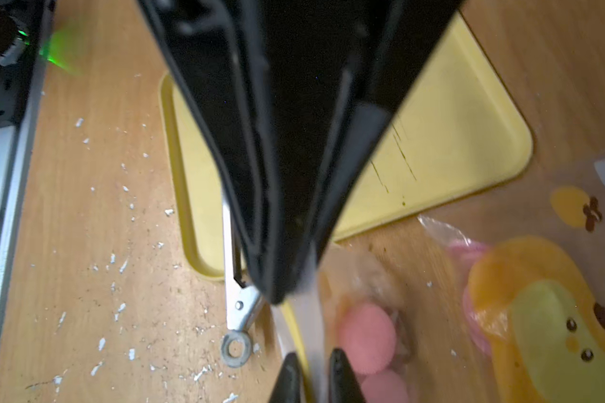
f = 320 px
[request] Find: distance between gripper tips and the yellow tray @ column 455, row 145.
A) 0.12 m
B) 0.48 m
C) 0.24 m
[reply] C) 0.24 m
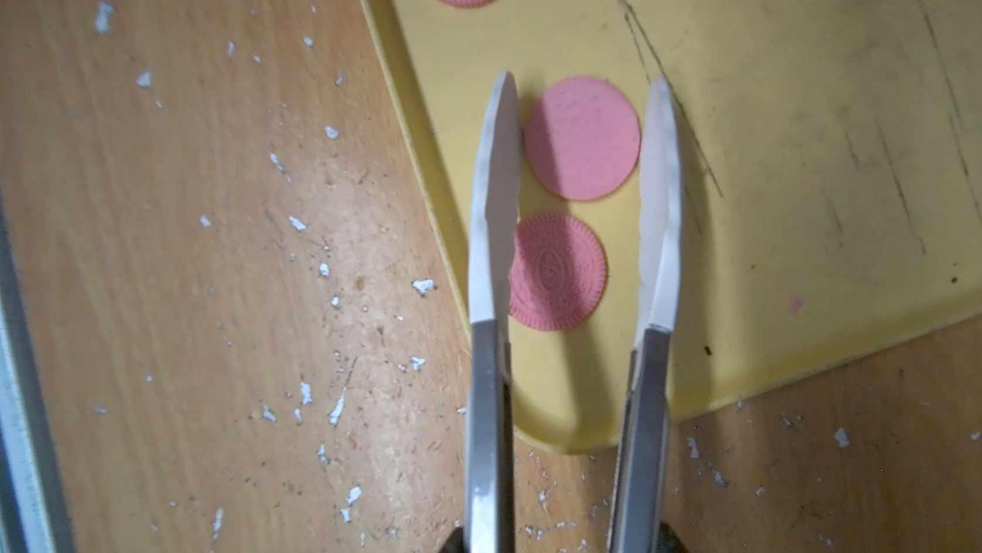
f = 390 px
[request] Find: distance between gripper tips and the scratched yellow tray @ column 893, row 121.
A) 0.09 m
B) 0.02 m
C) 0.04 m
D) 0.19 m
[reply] D) 0.19 m
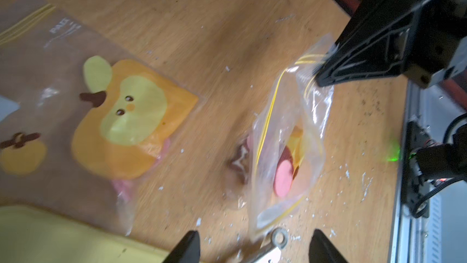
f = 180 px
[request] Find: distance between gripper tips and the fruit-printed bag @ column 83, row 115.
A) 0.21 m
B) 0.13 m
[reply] A) 0.21 m
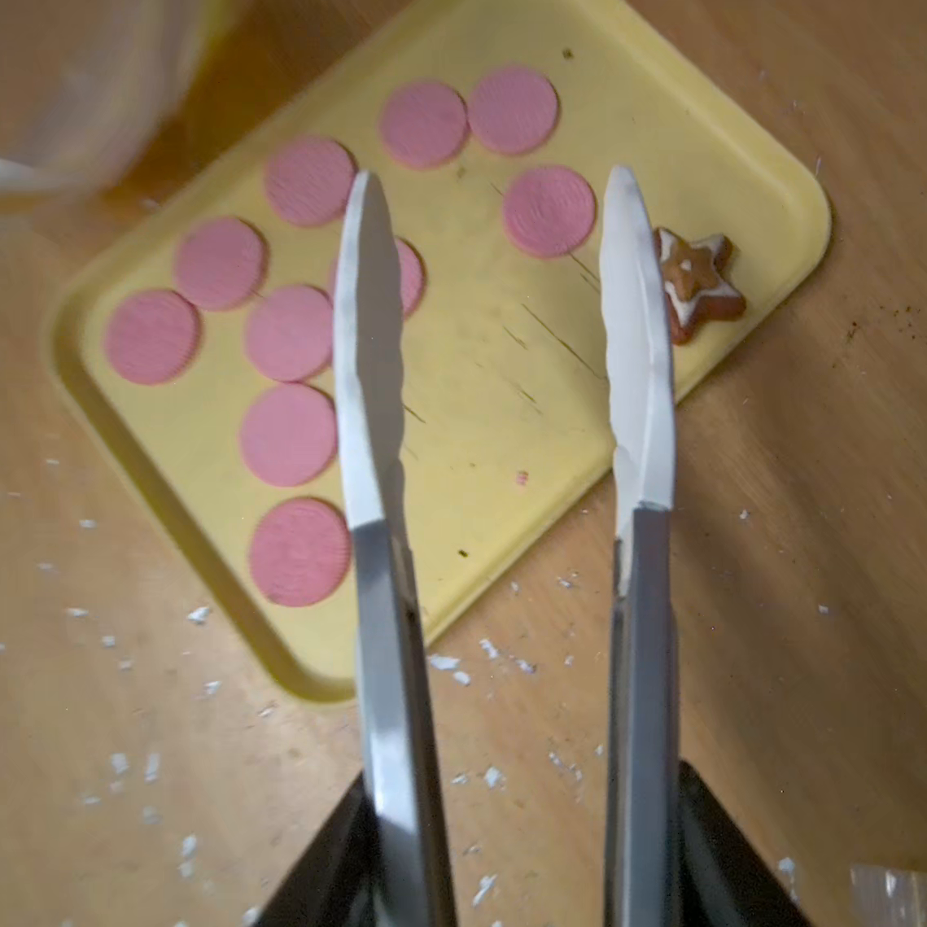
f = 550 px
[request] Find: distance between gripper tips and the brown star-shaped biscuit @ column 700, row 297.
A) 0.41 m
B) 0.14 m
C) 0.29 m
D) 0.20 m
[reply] D) 0.20 m
